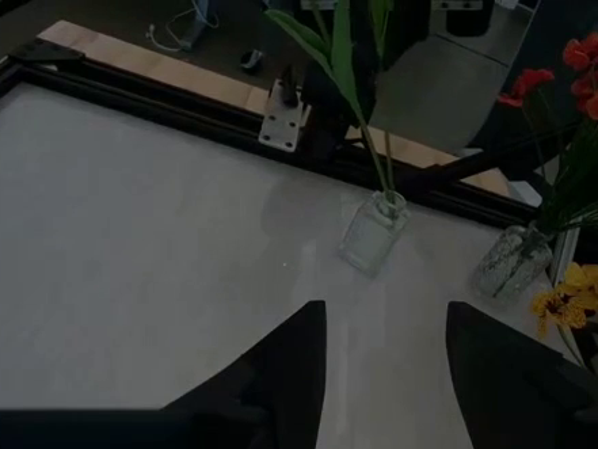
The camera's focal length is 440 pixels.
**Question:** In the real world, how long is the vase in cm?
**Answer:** 10.0 cm.

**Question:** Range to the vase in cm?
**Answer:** 51.9 cm.

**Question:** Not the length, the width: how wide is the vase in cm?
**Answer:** 6.2 cm.

